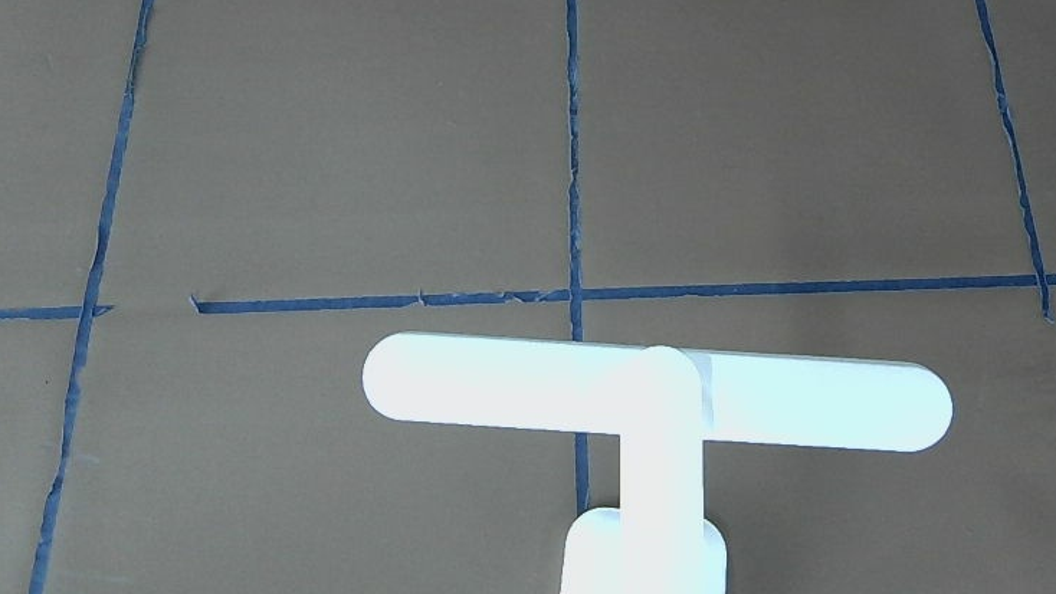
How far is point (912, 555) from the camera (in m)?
0.759
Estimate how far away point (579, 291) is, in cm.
83.9
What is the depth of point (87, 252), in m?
0.837
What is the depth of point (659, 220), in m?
0.865
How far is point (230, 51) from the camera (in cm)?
91.8
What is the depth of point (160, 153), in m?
0.876
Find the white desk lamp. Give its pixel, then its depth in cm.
(643, 583), 42.5 cm
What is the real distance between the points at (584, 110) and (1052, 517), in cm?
51.5
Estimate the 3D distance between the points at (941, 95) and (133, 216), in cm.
72.6
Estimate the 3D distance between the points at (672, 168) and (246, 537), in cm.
45.1
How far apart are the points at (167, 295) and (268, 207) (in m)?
0.106
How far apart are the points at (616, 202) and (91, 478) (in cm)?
46.3
